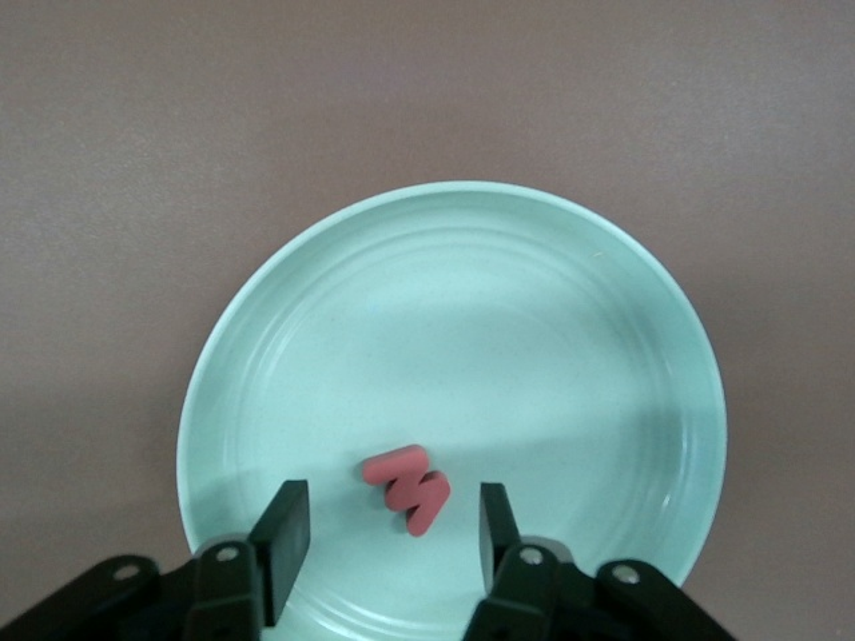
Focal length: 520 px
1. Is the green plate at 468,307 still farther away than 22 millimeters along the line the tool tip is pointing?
Yes
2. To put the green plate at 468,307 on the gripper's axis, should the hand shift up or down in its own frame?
up
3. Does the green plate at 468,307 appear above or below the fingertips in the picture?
Above
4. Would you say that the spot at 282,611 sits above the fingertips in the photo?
No
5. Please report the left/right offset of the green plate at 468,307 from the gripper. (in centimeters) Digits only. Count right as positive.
2.5
